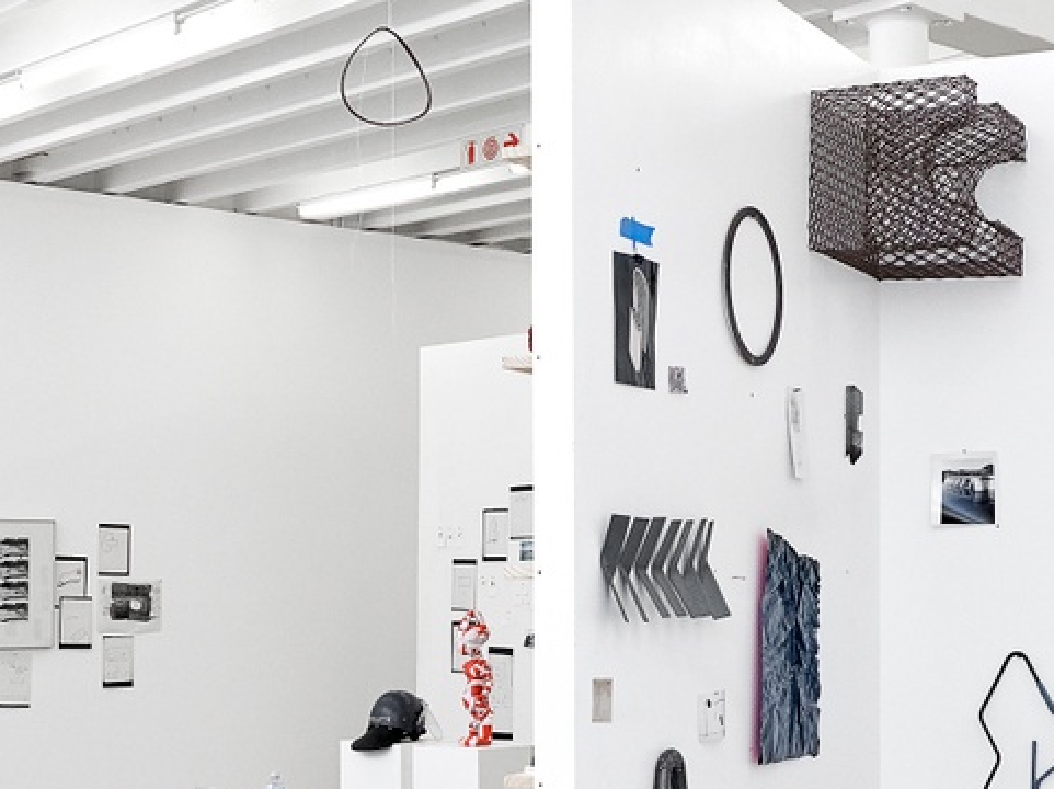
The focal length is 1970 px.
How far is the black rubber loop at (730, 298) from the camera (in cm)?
477.6
